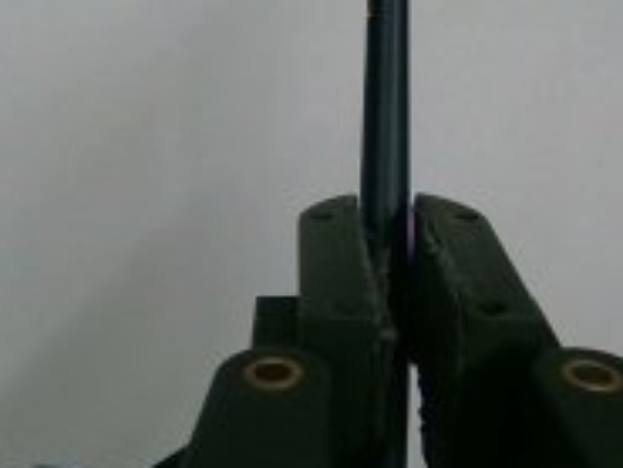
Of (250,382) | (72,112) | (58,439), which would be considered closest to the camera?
(250,382)

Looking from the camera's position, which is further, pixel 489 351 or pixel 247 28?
pixel 247 28

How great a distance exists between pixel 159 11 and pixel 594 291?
0.15 meters

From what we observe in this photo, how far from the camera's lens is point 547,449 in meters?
0.07

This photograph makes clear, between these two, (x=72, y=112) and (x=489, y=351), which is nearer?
(x=489, y=351)

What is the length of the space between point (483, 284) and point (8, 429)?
148 millimetres

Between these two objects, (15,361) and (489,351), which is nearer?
(489,351)

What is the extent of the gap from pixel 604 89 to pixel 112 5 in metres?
0.16

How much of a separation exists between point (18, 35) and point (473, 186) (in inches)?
5.60

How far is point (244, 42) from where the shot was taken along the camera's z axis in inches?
8.75

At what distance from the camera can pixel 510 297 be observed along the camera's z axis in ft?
0.26

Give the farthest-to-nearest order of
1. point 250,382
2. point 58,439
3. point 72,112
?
point 72,112
point 58,439
point 250,382

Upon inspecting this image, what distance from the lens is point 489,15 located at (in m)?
0.23

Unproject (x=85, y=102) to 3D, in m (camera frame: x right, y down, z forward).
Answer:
(-0.065, -0.038, 0.212)

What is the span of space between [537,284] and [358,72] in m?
0.08

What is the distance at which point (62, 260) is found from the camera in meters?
0.20

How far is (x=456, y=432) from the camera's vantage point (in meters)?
0.08

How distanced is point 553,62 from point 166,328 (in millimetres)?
145

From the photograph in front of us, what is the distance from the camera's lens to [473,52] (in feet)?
0.75

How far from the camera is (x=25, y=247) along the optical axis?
0.655 feet

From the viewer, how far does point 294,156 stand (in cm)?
21.4

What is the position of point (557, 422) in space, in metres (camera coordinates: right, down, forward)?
(0.022, 0.017, 0.065)

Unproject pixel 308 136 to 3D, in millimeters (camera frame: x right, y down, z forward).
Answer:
(-1, -29, 216)
